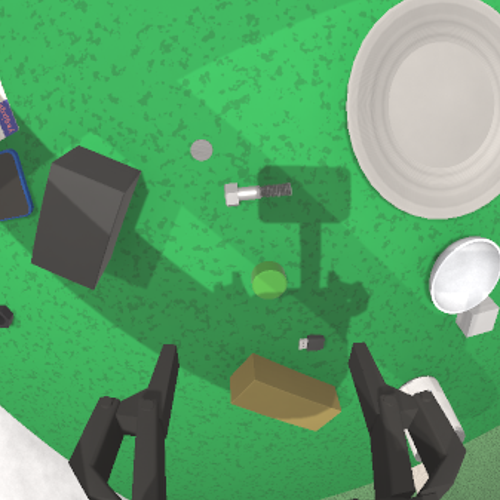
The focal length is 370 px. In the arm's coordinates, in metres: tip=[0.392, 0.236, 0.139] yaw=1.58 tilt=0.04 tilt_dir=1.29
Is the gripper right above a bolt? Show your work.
Bolt: pixel (254, 192)
Going straight down, the gripper lands at: (245, 195)
Offset right in the picture ~ 0.007 m
Offset up in the picture ~ 0.003 m
Picture right, in the arm's axes = (cos(yaw), sin(yaw)) = (cos(1.58), sin(1.58)) = (-0.009, 1.000)
Picture up, in the arm's axes = (-sin(yaw), cos(yaw)) = (-1.000, -0.009)
Move = offset right * picture right + offset up * picture up = 0.007 * (-0.009, 1.000) + 0.003 * (-1.000, -0.009) = (-0.003, 0.007) m
Goal = tip + move = (0.392, 0.236) + (-0.003, 0.007) = (0.389, 0.243) m
Length of the move = sqrt((-0.003)**2 + 0.007**2) = 0.008 m
Lined up (within 0.02 m)? 0.008 < 0.02, so yes
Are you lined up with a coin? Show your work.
Coin: pixel (201, 150)
Going straight down, the gripper lands at: (245, 195)
Offset right in the picture ~ -0.039 m
Offset up in the picture ~ 0.036 m
Picture right, in the arm's axes = (cos(yaw), sin(yaw)) = (cos(1.58), sin(1.58)) = (-0.009, 1.000)
Picture up, in the arm's axes = (-sin(yaw), cos(yaw)) = (-1.000, -0.009)
Move = offset right * picture right + offset up * picture up = -0.039 * (-0.009, 1.000) + 0.036 * (-1.000, -0.009) = (-0.036, -0.039) m
Goal = tip + move = (0.392, 0.236) + (-0.036, -0.039) = (0.356, 0.197) m
Length of the move = sqrt((-0.036)**2 + (-0.039)**2) = 0.053 m
Lined up (within 0.02 m)? 0.053 >= 0.02, so no
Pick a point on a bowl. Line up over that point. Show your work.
Bowl: pixel (465, 273)
Going straight down, the gripper lands at: (245, 195)
Offset right in the picture ~ 0.260 m
Offset up in the picture ~ -0.097 m
Picture right, in the arm's axes = (cos(yaw), sin(yaw)) = (cos(1.58), sin(1.58)) = (-0.009, 1.000)
Picture up, in the arm's axes = (-sin(yaw), cos(yaw)) = (-1.000, -0.009)
Move = offset right * picture right + offset up * picture up = 0.260 * (-0.009, 1.000) + (-0.097) * (-1.000, -0.009) = (0.095, 0.261) m
Goal = tip + move = (0.392, 0.236) + (0.095, 0.261) = (0.487, 0.497) m
Length of the move = sqrt(0.095**2 + 0.261**2) = 0.278 m
Lined up before the move (within 0.02 m)? 0.278 >= 0.02, so no
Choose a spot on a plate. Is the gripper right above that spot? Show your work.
Plate: pixel (441, 104)
Going straight down, the gripper lands at: (245, 195)
Offset right in the picture ~ 0.181 m
Offset up in the picture ~ 0.089 m
Picture right, in the arm's axes = (cos(yaw), sin(yaw)) = (cos(1.58), sin(1.58)) = (-0.009, 1.000)
Picture up, in the arm's axes = (-sin(yaw), cos(yaw)) = (-1.000, -0.009)
Move = offset right * picture right + offset up * picture up = 0.181 * (-0.009, 1.000) + 0.089 * (-1.000, -0.009) = (-0.091, 0.180) m
Goal = tip + move = (0.392, 0.236) + (-0.091, 0.180) = (0.301, 0.416) m
Length of the move = sqrt((-0.091)**2 + 0.180**2) = 0.202 m
Lined up (within 0.02 m)? 0.202 >= 0.02, so no
